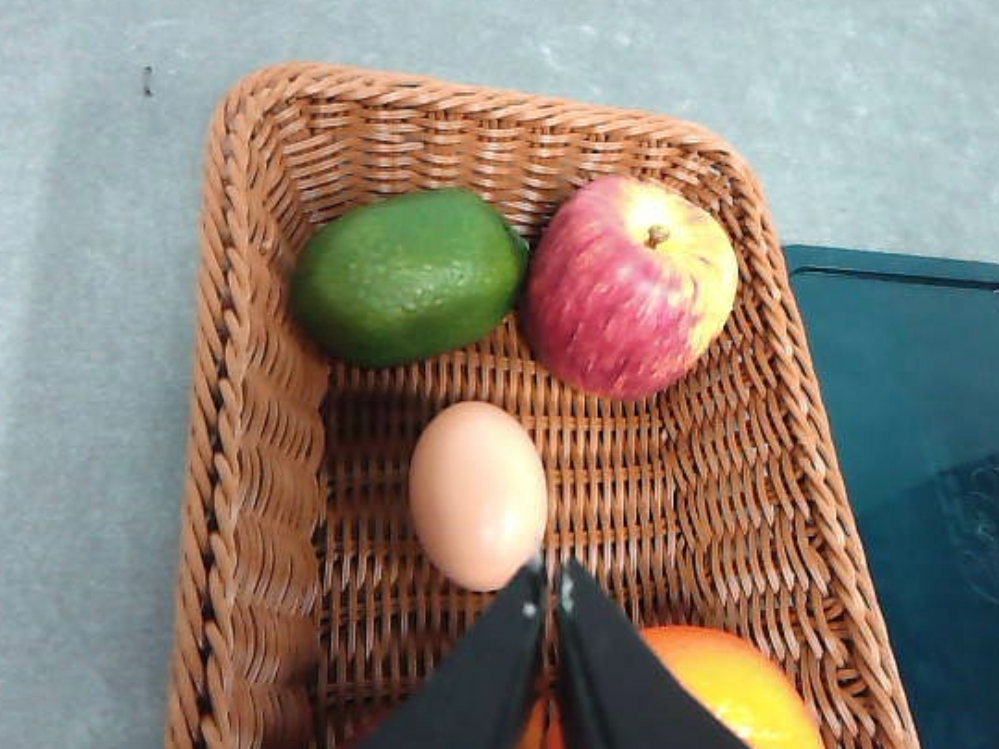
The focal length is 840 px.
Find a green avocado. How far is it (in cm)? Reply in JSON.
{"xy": [407, 276], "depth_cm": 26.1}
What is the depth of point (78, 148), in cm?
31.8
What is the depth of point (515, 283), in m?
0.290
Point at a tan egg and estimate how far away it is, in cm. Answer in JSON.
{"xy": [478, 492], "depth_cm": 25.3}
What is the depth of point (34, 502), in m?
0.261
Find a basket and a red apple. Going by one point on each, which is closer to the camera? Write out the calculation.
Basket: at (258, 496), depth ~ 23.1 cm
Red apple: at (631, 283), depth ~ 26.6 cm
Comparison: 23.1 < 26.6
Closer to the camera: basket
